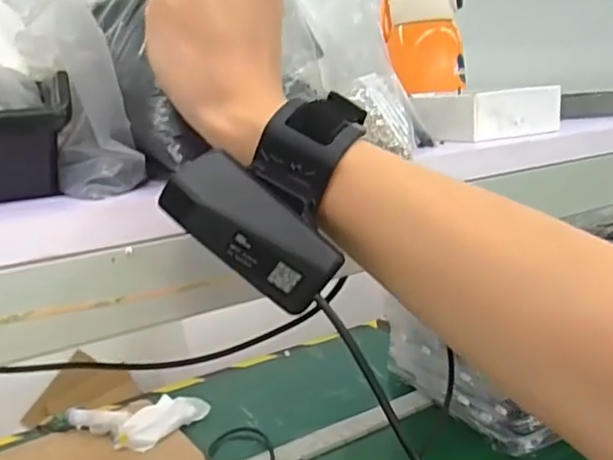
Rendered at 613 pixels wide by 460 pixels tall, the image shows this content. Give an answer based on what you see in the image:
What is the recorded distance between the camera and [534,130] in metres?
0.432

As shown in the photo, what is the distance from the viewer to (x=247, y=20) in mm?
268

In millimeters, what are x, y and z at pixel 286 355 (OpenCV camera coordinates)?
(-39, 250, 1188)

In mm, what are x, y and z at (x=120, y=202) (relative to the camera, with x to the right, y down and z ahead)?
(-85, -13, 275)

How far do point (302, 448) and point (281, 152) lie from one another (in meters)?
0.700

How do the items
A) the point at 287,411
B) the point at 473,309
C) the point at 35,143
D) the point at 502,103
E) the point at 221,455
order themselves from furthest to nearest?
the point at 287,411, the point at 221,455, the point at 502,103, the point at 35,143, the point at 473,309

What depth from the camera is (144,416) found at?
886mm

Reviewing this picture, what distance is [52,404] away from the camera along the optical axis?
1.847 metres

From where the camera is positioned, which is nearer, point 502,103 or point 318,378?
point 502,103

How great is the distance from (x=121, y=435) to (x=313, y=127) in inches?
30.48

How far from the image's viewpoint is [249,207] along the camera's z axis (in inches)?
8.89

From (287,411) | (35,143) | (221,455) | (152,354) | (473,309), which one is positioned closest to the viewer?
(473,309)

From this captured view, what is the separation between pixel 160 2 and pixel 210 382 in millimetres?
913

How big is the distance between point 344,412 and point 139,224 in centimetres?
78.8

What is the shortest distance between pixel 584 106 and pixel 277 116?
18.45 inches

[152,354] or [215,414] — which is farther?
[152,354]

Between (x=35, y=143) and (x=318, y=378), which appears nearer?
(x=35, y=143)

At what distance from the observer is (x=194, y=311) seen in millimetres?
284

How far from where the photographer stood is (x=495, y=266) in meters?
0.216

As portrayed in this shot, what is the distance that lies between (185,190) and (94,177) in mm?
75

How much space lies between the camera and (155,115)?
295 mm

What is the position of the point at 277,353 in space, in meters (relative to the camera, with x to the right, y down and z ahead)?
(-0.057, 0.248, 1.196)

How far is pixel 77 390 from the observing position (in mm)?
1865
